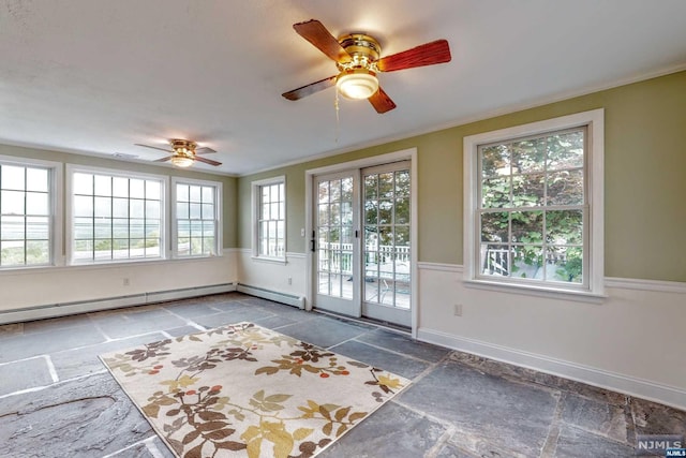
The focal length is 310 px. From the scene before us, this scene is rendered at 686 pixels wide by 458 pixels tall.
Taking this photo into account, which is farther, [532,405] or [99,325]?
[99,325]

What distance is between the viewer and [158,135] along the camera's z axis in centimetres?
390

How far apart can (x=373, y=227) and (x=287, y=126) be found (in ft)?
5.72

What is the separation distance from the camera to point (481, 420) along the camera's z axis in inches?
83.3

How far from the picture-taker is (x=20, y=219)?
4.35 meters

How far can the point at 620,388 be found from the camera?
2.49 m

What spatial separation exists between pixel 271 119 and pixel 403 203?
6.14 ft

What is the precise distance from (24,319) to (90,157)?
2.44m

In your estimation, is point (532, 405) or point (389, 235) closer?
point (532, 405)

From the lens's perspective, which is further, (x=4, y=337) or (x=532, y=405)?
(x=4, y=337)

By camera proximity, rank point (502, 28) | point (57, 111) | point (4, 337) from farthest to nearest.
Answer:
1. point (4, 337)
2. point (57, 111)
3. point (502, 28)

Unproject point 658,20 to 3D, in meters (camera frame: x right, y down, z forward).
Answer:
(1.81, -1.19, 1.80)

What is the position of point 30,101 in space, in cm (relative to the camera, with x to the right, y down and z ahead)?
(-287, -117, 287)

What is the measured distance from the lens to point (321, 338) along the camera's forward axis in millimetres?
3707

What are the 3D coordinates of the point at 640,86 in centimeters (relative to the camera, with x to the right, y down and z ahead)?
(231, -111, 243)

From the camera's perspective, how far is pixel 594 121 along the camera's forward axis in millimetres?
2607

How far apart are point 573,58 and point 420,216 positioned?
196 centimetres

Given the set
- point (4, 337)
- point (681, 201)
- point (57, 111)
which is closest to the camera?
point (681, 201)

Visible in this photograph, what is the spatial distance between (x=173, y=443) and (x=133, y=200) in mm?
4640

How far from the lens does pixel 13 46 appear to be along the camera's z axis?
2.00 meters

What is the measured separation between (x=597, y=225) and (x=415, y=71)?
196 centimetres

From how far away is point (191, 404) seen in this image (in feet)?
7.46

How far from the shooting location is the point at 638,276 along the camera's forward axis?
2451 millimetres
